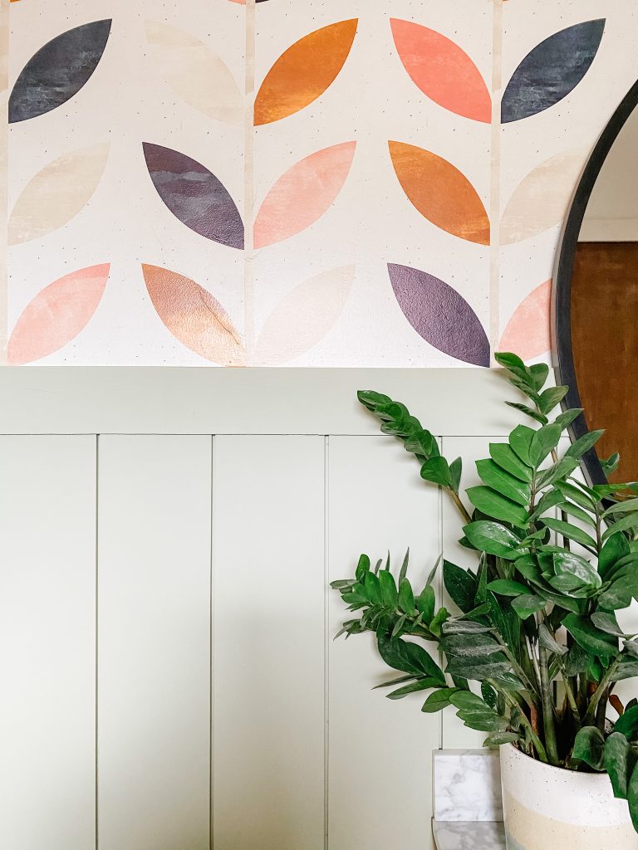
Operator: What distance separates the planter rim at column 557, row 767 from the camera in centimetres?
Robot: 91.7
